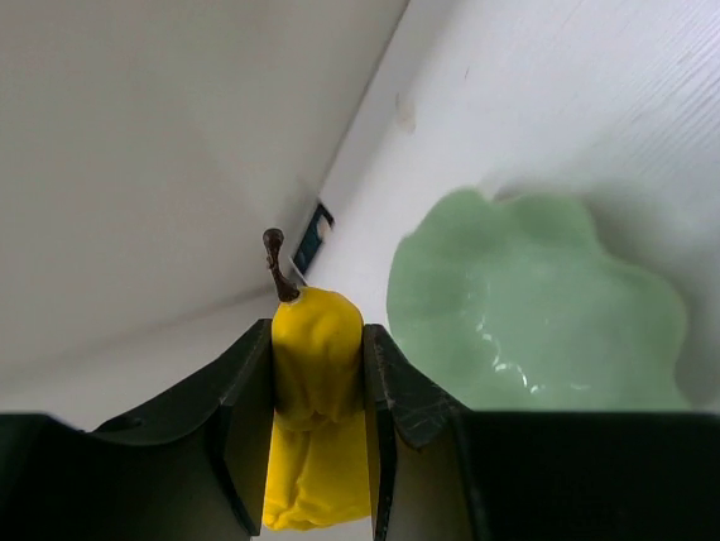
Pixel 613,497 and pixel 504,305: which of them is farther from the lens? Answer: pixel 504,305
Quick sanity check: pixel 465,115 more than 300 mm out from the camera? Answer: yes
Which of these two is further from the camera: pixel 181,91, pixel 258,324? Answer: pixel 181,91
